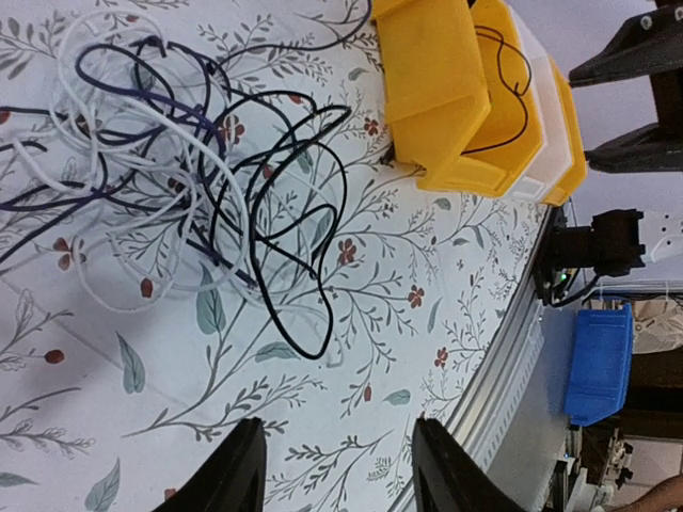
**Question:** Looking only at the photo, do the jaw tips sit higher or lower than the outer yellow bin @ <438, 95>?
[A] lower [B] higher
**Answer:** A

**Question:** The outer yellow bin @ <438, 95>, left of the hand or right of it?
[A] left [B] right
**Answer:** B

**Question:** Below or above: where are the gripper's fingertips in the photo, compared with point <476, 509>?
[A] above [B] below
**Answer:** A

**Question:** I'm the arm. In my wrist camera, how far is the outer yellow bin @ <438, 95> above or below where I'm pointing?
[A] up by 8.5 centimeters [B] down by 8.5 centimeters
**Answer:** A

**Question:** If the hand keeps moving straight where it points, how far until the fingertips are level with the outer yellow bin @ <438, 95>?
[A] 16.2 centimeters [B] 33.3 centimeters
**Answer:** A

